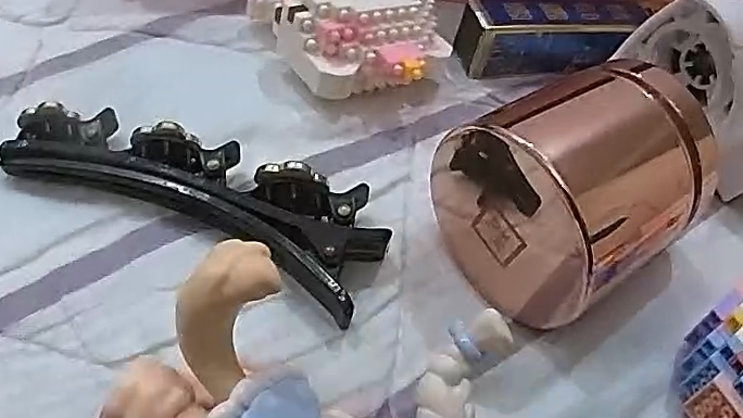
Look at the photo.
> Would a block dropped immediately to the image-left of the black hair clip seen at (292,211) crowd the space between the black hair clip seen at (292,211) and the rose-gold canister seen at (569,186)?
no
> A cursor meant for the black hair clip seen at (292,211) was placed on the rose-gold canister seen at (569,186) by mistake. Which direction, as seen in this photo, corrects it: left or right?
left
